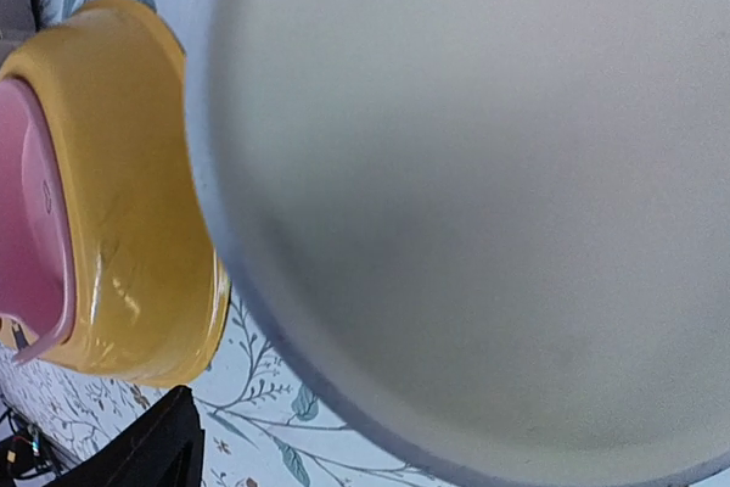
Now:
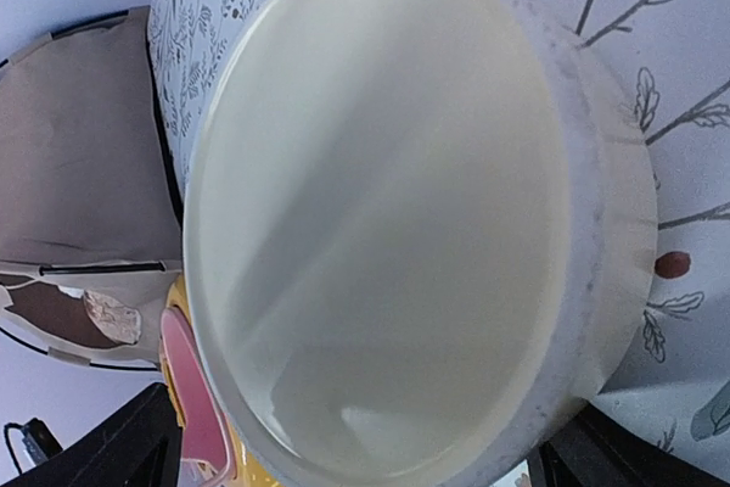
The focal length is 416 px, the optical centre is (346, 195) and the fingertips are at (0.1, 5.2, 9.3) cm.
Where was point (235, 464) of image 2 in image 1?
[73, 320]
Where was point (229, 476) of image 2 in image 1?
[58, 339]
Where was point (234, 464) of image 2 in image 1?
[72, 320]
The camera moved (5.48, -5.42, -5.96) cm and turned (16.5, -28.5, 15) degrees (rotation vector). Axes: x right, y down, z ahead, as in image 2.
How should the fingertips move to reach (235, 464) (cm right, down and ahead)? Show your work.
Same point in image 1: (73, 320)
Lens distortion: noticeable, but triangulation still works here
With the camera's turn undone = (73, 320) rotated by (-16.5, 28.5, -15) degrees = (345, 476)
Shift in x = 345 - 235 = 110 px
Pixels from centre = 345 - 346 = -1 px
Depth = (focal length · move right - pixels from centre · move ahead) / shift = (416 · 5.48 - (-1) · (-5.96)) / 110 = (2279.68 - 5.96) / 110 = 2273.72 / 110 = 20.7 cm
Right of the camera ≈ -6.6 cm
Down from the camera ≈ 16.1 cm
From the fingertips = (right, down, depth) - fingertips = (-6.6, 16.1, 20.7) - (0.1, 5.2, 9.3) = (-6.7, 10.9, 11.4) cm
Would closing now pinch that exact spot? no
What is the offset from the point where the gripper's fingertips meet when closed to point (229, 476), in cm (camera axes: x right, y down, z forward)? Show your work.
Same point in image 1: (58, 339)
Lens distortion: noticeable, but triangulation still works here
With the camera's turn undone = (58, 339) rotated by (-16.5, 28.5, -15) degrees = (336, 498)
Shift in x = 336 - 229 = 107 px
Pixels from centre = 336 - 346 = -10 px
Depth = (focal length · move right - pixels from centre · move ahead) / shift = (416 · 5.48 - (-10) · (-5.96)) / 107 = (2279.68 - 59.6) / 107 = 2220.08 / 107 = 20.7 cm
Right of the camera ≈ -7.2 cm
Down from the camera ≈ 17.1 cm
From the fingertips = (right, down, depth) - fingertips = (-7.2, 17.1, 20.7) - (0.1, 5.2, 9.3) = (-7.3, 11.9, 11.4) cm
Would closing now pinch that exact spot? no
